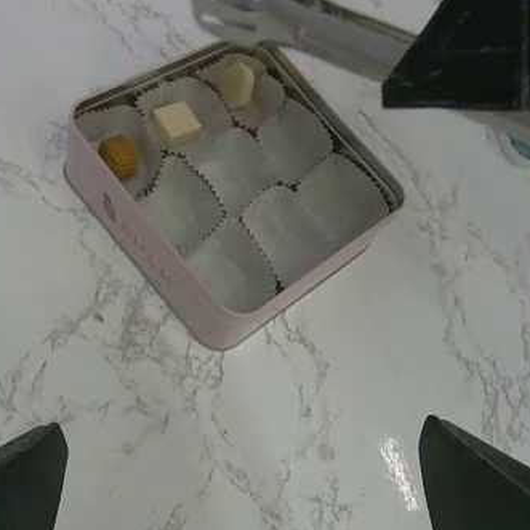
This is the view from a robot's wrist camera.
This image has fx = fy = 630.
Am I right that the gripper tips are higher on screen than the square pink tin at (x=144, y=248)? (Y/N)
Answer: N
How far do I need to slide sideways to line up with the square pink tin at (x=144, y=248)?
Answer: Left: 64 millimetres
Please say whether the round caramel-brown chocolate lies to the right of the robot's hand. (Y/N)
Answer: N
